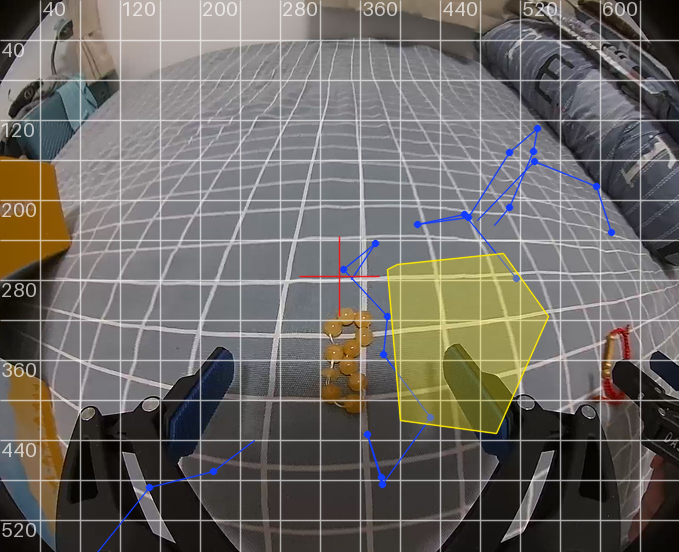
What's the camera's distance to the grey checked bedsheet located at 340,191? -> Somewhere near 8.7 inches.
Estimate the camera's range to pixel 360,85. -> Around 16.7 inches.
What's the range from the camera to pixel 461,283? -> Approximately 6.5 inches.
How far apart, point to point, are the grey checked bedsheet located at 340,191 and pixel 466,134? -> Somewhere around 10.5 inches.
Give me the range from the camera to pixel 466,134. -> Estimated at 12.8 inches.
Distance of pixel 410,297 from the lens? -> The camera is 6.3 inches from pixel 410,297.
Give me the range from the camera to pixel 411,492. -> It's 3.7 inches away.
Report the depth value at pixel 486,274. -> Around 6.7 inches.
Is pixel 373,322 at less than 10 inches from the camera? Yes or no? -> yes
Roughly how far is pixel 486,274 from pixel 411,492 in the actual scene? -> Around 6.0 inches, point to point.
